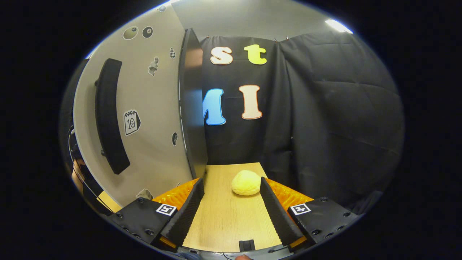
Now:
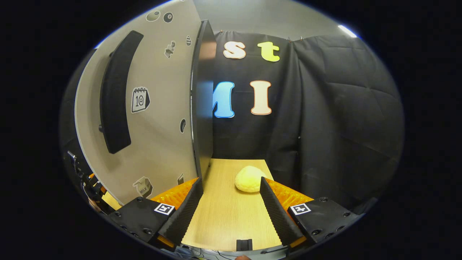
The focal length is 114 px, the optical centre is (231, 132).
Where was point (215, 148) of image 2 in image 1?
[209, 155]
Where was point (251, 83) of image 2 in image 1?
[240, 88]
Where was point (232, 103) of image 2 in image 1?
[223, 110]
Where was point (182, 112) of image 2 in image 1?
[173, 126]
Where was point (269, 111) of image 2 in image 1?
[260, 114]
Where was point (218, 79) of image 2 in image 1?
[207, 87]
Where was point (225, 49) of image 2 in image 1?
[212, 55]
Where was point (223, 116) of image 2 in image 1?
[214, 123]
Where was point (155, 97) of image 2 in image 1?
[145, 117]
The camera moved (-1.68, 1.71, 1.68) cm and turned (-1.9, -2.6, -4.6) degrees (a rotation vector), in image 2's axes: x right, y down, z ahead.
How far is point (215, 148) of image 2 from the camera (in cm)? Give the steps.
In image 1: (209, 155)
Lens distortion: small
Corrected for the turn = (209, 155) rotated by (1.9, 2.6, 4.6) degrees = (213, 149)
Parallax in x = 213 - 215 = -2 px, too small to triangulate
Depth by eye ≈ 85.1 cm
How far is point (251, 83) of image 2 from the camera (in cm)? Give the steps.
In image 1: (240, 88)
Lens distortion: too large to triangulate
Depth by eye ≈ 76.0 cm
